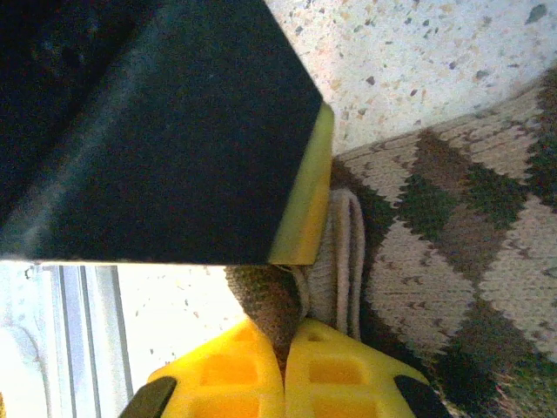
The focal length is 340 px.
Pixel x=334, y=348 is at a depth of 73 mm.
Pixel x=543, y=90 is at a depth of 75 mm.
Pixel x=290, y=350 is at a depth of 73 mm.
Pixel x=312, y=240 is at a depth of 82 mm.
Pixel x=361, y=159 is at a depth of 98 mm.
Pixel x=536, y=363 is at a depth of 72 mm.
